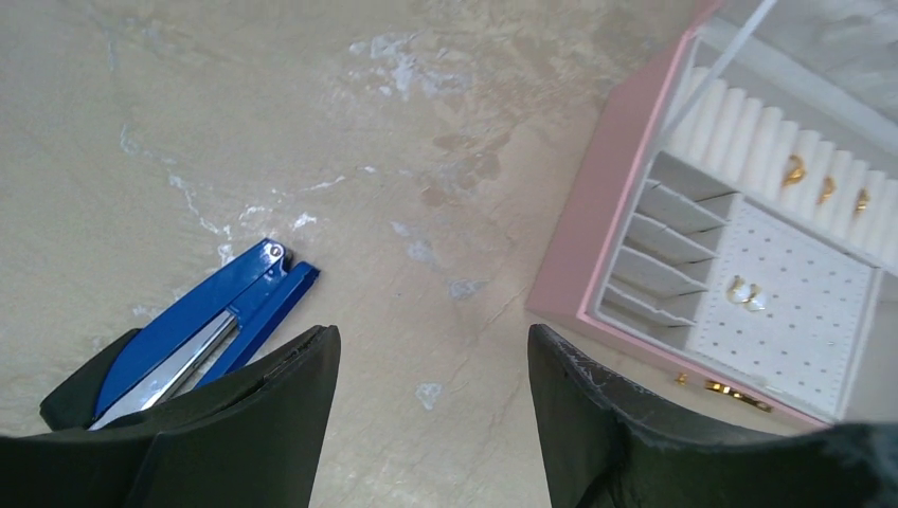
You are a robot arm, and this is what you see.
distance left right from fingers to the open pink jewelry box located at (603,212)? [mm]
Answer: 89 millimeters right to line up with the open pink jewelry box located at (603,212).
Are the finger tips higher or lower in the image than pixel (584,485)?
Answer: In the image, the finger tips appear higher than pixel (584,485).
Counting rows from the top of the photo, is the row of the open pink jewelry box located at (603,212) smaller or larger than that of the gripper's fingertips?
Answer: The row number is smaller for the open pink jewelry box located at (603,212).
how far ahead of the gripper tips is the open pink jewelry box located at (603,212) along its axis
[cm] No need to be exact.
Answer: 11 centimeters in the pointing direction.
